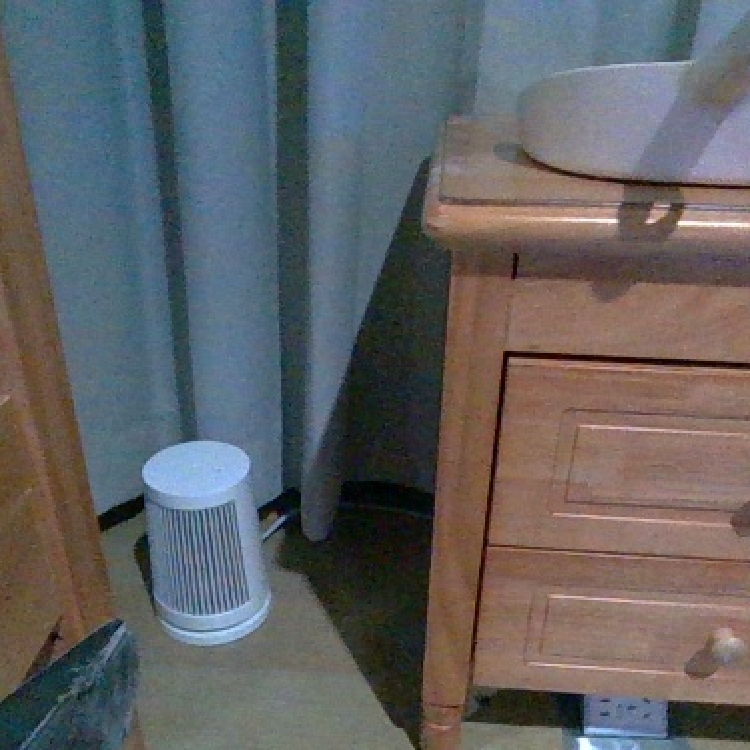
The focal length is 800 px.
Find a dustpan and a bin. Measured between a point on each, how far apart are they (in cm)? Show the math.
Dustpan: at (693, 116), depth ≈ 44.2 cm
Bin: at (208, 541), depth ≈ 80.5 cm
Gap in the image plane ≈ 43.6 cm
Depth gap = 80.5 - 44.2 = 36.3 cm
Total distance = √(gap in the image plane² + depth gap²) = √(43.6² + 36.3²) = 56.7 cm
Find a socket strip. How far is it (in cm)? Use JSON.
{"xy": [625, 723], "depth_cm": 73.6}
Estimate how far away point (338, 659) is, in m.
0.824
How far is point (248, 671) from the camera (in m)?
0.812
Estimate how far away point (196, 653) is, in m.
0.833
